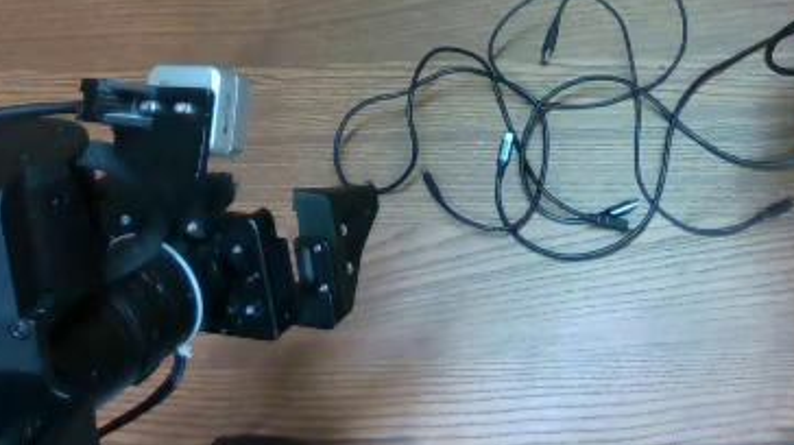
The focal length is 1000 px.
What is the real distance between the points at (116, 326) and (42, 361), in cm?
5.1
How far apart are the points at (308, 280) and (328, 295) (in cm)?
1.2
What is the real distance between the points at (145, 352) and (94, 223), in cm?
7.2
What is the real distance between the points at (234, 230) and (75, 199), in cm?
9.4
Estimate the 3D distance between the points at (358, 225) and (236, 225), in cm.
8.3
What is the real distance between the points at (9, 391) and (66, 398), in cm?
2.1
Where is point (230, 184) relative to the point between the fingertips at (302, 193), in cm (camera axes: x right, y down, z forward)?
-4.6, -0.3, 1.5
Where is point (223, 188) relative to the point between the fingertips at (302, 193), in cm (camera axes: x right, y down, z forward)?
-4.8, -0.1, 1.0
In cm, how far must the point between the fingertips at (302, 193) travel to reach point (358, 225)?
5.6
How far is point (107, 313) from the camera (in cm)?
40.8
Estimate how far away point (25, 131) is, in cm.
38.4
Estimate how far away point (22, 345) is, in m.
0.356
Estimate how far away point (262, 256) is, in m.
0.457
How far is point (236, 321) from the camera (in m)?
0.476
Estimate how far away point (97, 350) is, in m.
0.398
